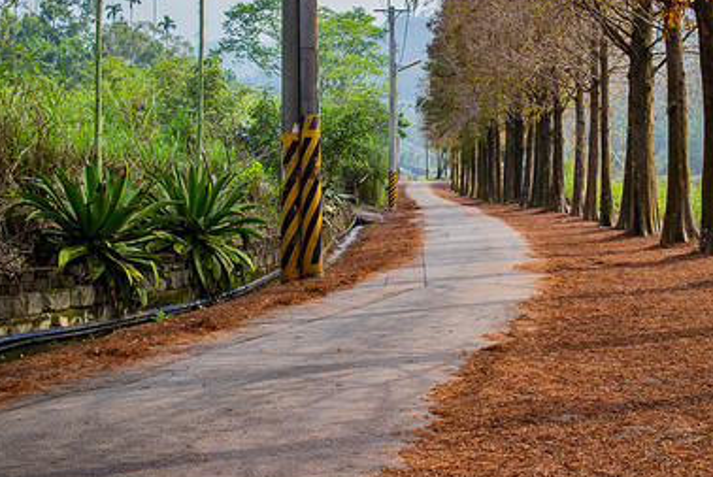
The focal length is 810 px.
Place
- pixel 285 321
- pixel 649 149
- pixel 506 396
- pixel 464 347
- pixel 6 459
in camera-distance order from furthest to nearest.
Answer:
pixel 649 149 → pixel 285 321 → pixel 464 347 → pixel 506 396 → pixel 6 459

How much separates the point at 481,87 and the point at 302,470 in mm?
25603

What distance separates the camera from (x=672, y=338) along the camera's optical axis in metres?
7.10

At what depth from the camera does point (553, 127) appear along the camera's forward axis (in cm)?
3068

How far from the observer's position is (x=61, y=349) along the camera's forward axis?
26.6 feet

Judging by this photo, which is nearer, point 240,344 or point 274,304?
point 240,344

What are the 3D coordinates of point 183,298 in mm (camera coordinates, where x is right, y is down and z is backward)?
(-2254, 789, -11044)

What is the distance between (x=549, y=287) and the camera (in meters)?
10.9

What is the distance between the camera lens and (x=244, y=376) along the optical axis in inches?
256

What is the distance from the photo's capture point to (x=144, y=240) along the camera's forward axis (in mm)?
10009

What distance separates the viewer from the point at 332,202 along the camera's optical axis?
25.7 m

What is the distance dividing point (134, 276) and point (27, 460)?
5.17 m

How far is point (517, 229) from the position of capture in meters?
22.8

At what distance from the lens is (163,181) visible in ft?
36.6

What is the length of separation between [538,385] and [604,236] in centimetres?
1352

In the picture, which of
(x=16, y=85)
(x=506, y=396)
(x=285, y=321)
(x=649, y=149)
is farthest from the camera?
(x=649, y=149)

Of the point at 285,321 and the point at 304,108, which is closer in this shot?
the point at 285,321

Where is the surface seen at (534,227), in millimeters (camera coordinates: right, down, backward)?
(5214, -330, -23447)

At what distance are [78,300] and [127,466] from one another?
4945 mm

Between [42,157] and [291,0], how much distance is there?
441cm

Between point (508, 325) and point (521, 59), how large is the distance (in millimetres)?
15428

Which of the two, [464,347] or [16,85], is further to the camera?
[16,85]

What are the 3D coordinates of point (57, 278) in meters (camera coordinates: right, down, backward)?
(-3.08, 0.40, -8.82)
